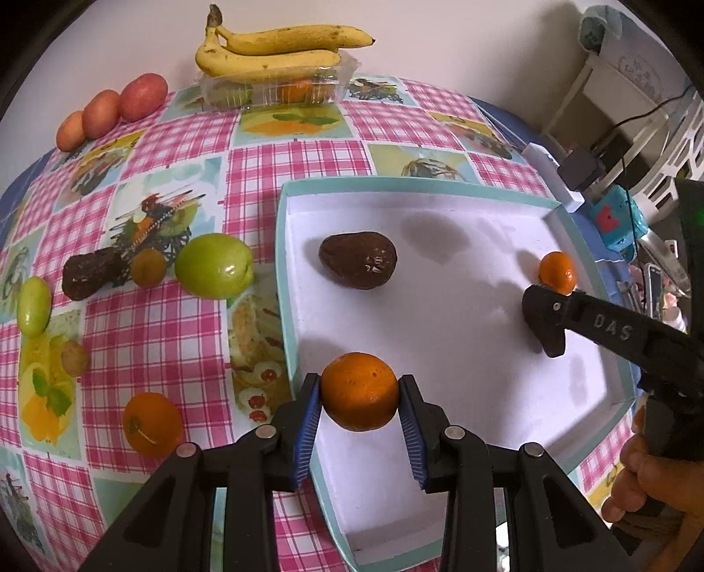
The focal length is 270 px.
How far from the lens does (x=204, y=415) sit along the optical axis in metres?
0.126

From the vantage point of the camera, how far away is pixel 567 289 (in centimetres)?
18.1

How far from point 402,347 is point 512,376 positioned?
8.7 centimetres

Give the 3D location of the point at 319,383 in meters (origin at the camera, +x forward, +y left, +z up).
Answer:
(0.113, 0.016, -0.032)

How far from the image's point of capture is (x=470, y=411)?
0.151m

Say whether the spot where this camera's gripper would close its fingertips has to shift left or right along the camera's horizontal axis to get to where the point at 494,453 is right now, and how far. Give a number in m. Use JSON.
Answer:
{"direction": "right", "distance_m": 0.044}

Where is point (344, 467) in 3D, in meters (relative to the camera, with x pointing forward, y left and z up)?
(0.128, 0.007, -0.085)

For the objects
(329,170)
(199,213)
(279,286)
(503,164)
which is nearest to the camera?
(279,286)

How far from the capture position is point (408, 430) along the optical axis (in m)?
0.097

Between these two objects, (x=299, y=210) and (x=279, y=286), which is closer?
(x=279, y=286)

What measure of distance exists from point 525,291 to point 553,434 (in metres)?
0.117

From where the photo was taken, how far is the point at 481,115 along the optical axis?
1.110 ft

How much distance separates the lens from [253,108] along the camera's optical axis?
0.233 meters

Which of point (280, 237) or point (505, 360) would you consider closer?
point (280, 237)

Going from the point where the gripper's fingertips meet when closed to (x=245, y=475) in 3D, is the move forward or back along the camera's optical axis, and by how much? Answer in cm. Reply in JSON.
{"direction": "back", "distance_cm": 7.5}

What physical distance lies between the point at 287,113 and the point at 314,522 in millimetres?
358

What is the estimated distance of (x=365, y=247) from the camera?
0.483 ft

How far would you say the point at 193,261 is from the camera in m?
0.126

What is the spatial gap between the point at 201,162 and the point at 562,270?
1.078 feet

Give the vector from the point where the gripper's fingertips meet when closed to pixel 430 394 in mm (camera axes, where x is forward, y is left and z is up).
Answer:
(21, -44, -16)

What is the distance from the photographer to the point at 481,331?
0.570 feet

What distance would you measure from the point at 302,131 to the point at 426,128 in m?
0.148

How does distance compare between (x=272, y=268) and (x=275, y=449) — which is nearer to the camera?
(x=275, y=449)

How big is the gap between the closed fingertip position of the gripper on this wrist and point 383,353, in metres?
0.032

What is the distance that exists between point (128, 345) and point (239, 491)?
14.5 cm

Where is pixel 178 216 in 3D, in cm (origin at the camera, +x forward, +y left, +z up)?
(16.8, 13.8, 7.3)

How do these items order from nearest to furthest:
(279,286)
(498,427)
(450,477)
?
(450,477) → (279,286) → (498,427)
